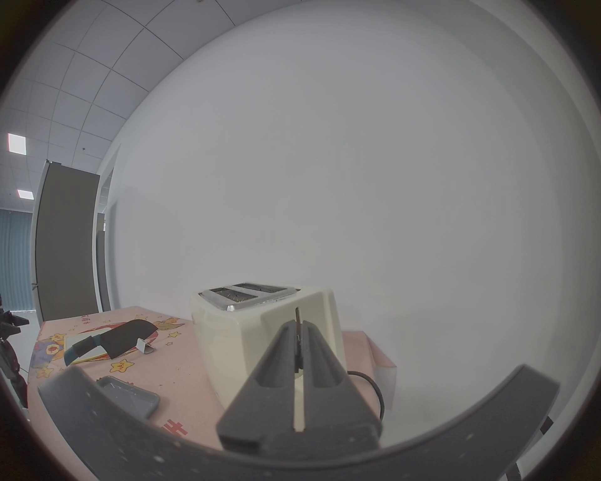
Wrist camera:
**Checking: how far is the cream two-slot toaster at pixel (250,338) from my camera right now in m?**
Roughly 0.100 meters.

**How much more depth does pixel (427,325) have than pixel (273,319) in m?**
Roughly 0.176 meters.

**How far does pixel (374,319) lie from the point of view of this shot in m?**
Roughly 0.335 meters.

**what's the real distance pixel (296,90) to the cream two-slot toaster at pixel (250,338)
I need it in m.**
Roughly 0.669 meters.

